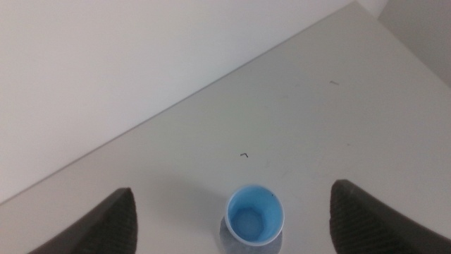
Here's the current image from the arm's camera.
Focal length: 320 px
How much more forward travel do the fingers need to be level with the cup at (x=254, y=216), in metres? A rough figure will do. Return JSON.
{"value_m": 0.28}

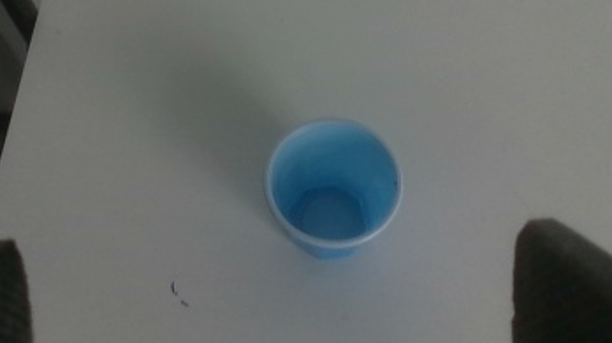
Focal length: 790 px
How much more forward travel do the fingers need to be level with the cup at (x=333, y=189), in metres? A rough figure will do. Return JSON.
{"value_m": 0.33}

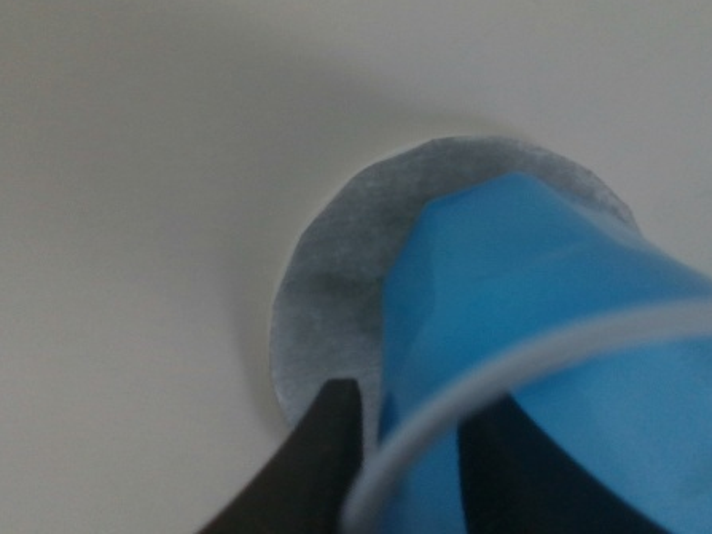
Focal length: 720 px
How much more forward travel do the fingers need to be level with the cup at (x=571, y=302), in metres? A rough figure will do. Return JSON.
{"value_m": 0.05}

